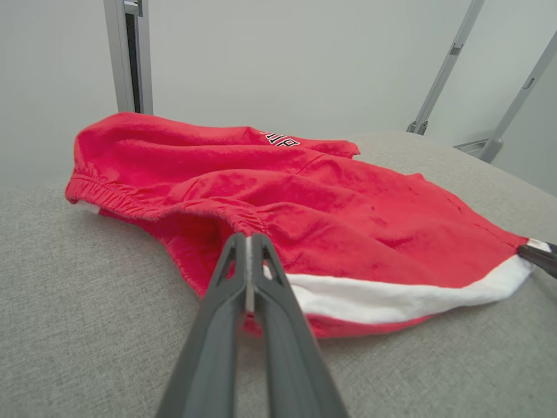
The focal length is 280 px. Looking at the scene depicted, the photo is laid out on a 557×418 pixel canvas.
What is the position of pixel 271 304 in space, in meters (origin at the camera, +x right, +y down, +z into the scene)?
(-0.002, 0.025, 0.074)

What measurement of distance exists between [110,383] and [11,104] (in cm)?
52.1

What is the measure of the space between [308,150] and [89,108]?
44.5 cm

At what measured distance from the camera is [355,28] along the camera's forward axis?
0.720 m

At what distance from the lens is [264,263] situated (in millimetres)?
91

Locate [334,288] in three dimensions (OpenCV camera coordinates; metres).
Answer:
(0.029, 0.041, 0.148)

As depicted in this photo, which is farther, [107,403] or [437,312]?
[437,312]

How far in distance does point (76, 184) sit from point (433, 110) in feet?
4.057

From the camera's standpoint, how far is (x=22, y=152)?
1.509 feet

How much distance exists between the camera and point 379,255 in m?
0.174

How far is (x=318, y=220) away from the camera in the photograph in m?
0.175

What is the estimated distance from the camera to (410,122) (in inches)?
43.46

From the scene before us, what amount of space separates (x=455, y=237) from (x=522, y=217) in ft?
0.558

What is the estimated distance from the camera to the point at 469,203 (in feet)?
1.086

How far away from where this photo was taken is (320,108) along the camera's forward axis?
2.662ft

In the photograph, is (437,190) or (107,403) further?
(437,190)

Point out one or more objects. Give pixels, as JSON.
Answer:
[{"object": "garment", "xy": [324, 215]}]

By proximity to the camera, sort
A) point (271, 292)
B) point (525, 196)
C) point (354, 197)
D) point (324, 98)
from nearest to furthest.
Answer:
1. point (271, 292)
2. point (354, 197)
3. point (525, 196)
4. point (324, 98)
